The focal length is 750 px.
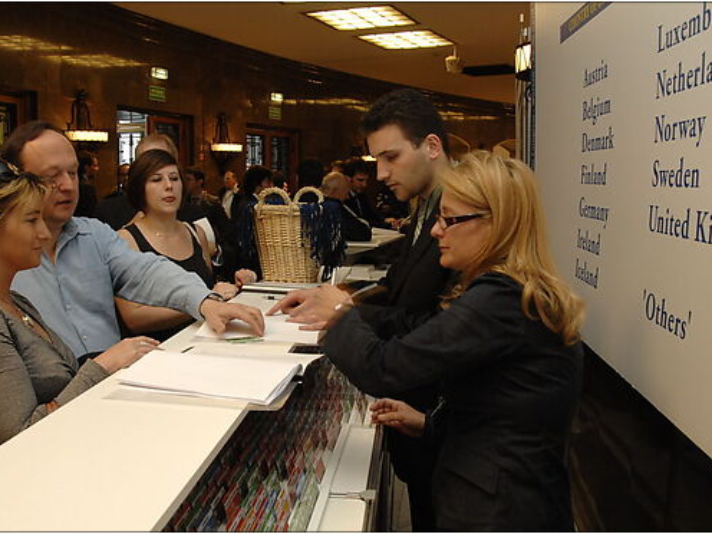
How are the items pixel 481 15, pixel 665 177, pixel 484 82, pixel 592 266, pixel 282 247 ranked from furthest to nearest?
pixel 484 82, pixel 481 15, pixel 282 247, pixel 592 266, pixel 665 177

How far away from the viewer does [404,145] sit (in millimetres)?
2276

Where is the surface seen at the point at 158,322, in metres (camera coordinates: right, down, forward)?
(-0.68, 0.19, 2.56)

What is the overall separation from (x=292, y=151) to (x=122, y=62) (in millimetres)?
4838

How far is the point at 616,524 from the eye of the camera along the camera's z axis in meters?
2.73

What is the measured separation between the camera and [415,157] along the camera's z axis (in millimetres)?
2273

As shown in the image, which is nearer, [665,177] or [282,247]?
[665,177]

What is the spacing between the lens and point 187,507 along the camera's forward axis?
1.35 metres

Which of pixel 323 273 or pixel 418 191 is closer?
pixel 418 191

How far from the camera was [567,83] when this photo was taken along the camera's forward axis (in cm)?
262

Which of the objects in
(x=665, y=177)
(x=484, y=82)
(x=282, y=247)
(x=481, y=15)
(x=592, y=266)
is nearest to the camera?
(x=665, y=177)

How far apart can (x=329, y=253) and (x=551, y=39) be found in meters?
1.19

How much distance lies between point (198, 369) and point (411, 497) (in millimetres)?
1045

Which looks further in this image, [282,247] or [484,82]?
[484,82]

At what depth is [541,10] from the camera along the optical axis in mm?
3138

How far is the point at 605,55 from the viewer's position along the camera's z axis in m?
2.07

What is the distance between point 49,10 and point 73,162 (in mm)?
7106

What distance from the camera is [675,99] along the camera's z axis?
154cm

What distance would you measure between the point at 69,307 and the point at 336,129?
42.6 feet

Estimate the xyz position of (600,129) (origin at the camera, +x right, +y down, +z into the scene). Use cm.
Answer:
(68, -38, 213)

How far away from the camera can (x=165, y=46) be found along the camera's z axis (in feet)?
34.2

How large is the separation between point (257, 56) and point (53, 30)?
4400 mm

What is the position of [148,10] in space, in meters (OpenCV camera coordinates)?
(-2.67, -3.29, 9.53)
